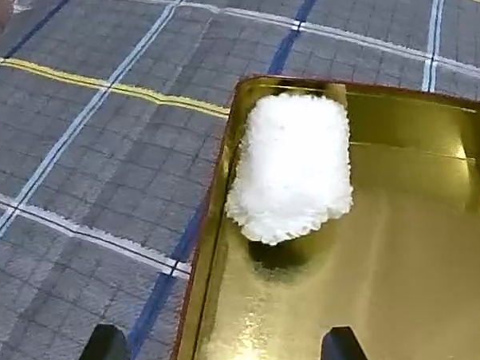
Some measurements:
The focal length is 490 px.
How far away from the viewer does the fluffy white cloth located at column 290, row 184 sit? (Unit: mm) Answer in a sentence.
The fluffy white cloth located at column 290, row 184 has a depth from the camera of 219 mm.

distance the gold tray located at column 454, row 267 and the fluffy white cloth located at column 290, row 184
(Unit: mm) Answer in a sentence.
As the crow flies, the gold tray located at column 454, row 267 to the fluffy white cloth located at column 290, row 184 is 98 mm.

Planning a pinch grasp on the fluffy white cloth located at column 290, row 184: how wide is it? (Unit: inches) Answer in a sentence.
Side to side, the width of the fluffy white cloth located at column 290, row 184 is about 2.1 in.

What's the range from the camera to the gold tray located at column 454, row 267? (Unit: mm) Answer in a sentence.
The distance between the lens and the gold tray located at column 454, row 267 is 231 mm.

